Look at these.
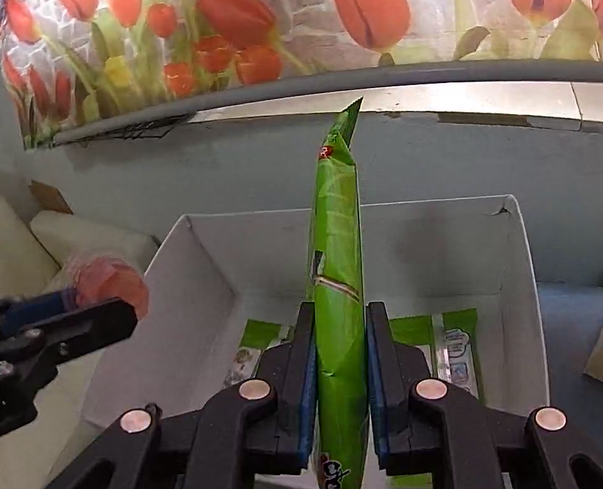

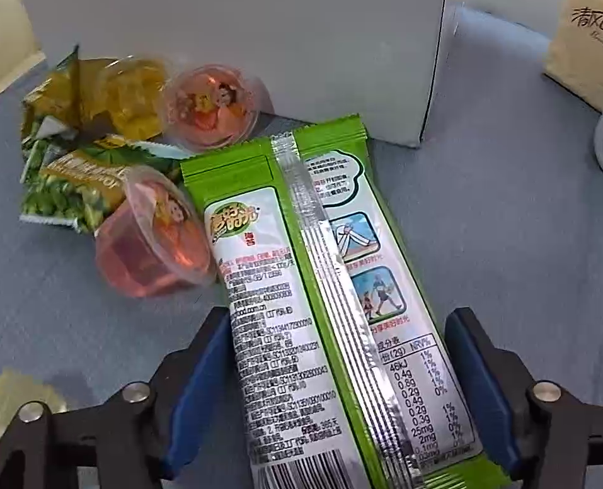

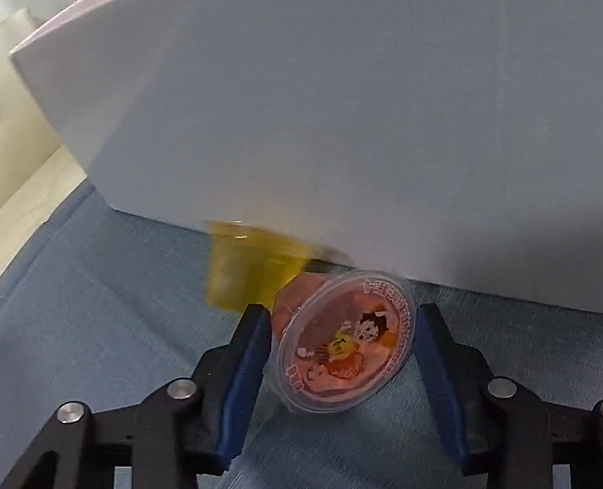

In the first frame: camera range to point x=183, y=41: 36.1cm
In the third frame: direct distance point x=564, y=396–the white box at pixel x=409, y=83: 11.2cm
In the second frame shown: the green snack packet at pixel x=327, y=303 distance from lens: 11.2cm
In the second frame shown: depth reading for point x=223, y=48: 16.5cm
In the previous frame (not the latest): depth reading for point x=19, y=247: 15.7cm
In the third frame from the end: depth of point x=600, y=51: 21.5cm
